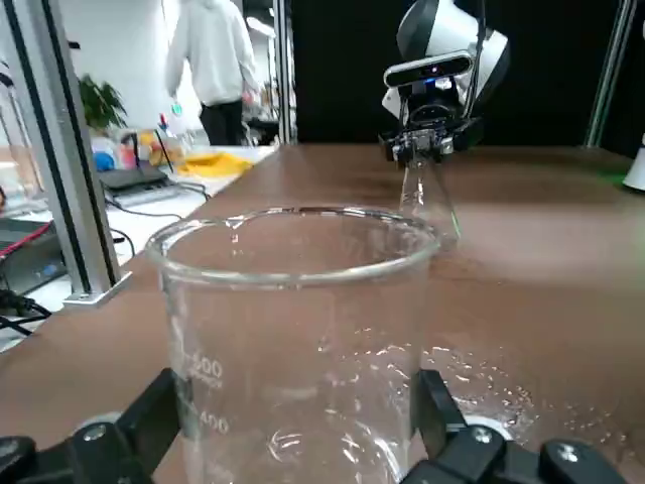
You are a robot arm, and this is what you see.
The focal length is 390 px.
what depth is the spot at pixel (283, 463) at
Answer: 5.3 inches
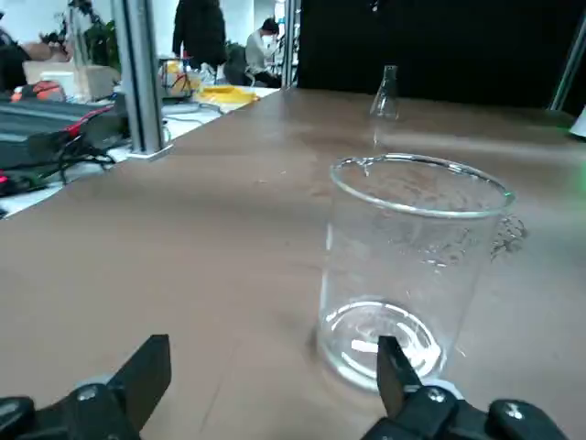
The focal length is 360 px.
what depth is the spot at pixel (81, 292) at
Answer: 10.7 inches
